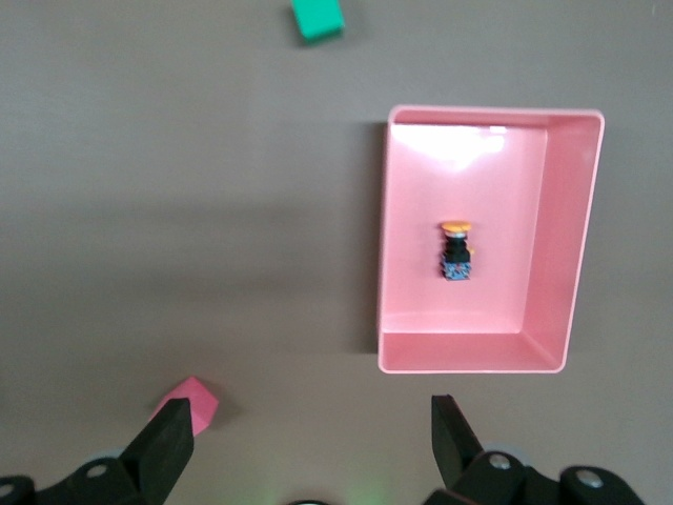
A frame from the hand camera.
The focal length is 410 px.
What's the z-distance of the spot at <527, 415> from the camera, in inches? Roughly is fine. It's 26 inches away.
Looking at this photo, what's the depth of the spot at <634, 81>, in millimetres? About 537 millimetres.
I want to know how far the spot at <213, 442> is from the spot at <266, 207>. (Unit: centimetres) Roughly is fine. Around 39 centimetres.
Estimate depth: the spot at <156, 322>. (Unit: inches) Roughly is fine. It's 24 inches away.
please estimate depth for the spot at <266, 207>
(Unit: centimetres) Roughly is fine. About 57 centimetres.
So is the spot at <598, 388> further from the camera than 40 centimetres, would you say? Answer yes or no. Yes
